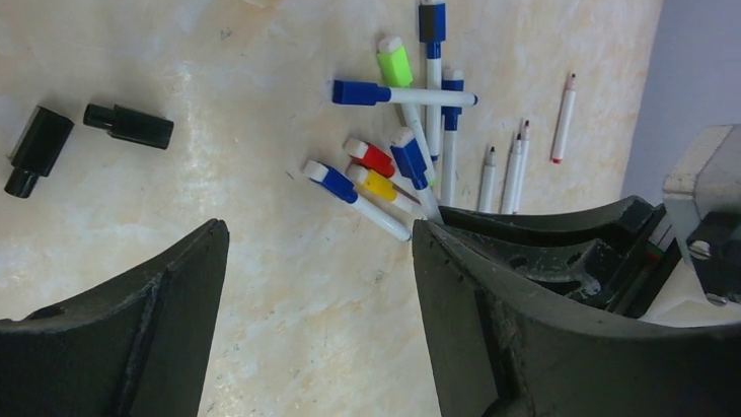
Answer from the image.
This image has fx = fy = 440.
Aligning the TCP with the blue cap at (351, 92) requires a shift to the right.
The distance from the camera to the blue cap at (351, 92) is 0.240 m.
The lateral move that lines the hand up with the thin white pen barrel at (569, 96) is 0.237 m to the right.
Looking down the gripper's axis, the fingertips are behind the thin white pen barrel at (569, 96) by 0.240 m.
